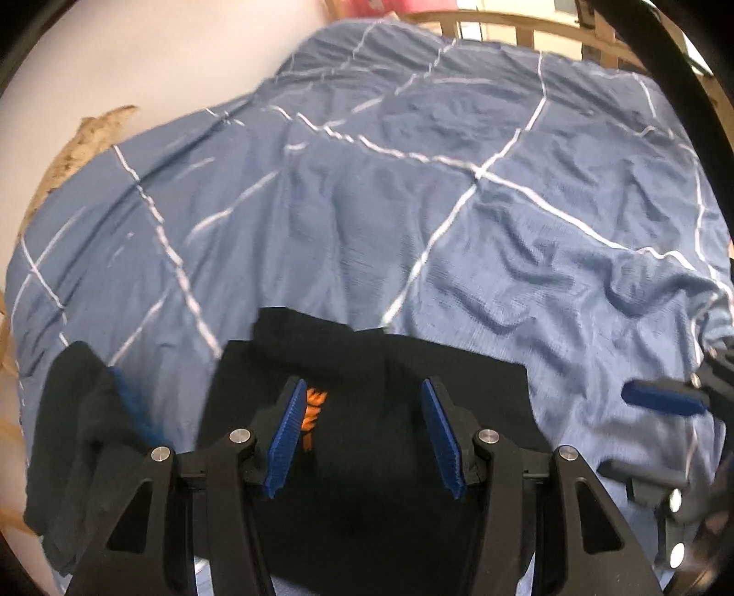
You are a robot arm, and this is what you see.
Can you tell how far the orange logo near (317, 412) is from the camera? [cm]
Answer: 15.3 centimeters
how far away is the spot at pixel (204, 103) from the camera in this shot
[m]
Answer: 0.698 meters
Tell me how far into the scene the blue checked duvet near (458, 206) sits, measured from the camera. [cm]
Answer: 25.6 centimeters
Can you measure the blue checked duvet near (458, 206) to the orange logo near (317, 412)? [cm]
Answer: 22.8 centimeters
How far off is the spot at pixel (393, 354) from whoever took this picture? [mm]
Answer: 172 millimeters
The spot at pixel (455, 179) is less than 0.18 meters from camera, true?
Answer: no
